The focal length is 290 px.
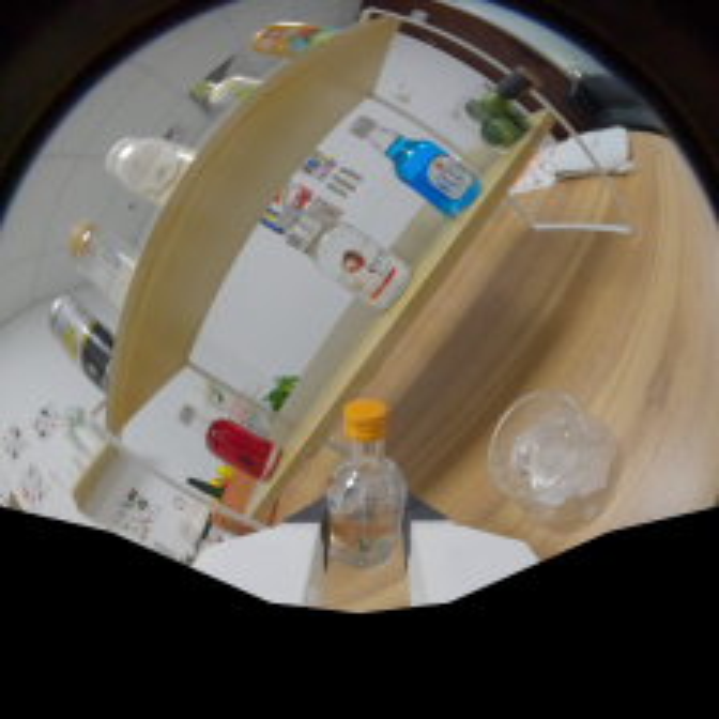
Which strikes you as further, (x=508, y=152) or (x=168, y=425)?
(x=168, y=425)

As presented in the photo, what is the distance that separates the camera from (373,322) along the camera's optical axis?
0.201 meters

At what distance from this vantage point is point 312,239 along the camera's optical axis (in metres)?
0.171

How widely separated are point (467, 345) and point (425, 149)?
27.6 centimetres

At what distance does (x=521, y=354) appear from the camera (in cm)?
26.4

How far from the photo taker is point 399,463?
35.2 centimetres

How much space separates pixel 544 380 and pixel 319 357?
0.810 ft

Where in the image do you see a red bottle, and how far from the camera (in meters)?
[242,444], 0.217 meters

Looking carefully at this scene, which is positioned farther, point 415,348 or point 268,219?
point 268,219

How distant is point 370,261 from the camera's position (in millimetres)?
168

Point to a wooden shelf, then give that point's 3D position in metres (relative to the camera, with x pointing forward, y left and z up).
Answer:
[258, 210], at (0.279, 0.119, 0.178)

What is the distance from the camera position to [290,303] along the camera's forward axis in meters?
1.965

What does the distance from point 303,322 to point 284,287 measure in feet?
0.976

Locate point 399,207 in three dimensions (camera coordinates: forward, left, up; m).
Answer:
(1.778, -0.286, 1.106)

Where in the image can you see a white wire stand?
[579, 229]

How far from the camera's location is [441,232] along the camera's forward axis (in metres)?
0.179

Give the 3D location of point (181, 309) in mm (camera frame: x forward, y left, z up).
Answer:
(241, 182, 53)

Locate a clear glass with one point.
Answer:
(553, 460)

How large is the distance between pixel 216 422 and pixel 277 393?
49.21 inches

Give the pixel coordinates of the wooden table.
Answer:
(643,322)

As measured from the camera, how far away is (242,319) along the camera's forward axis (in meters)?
1.968

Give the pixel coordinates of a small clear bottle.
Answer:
(364, 505)

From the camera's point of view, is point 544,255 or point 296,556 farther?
point 544,255
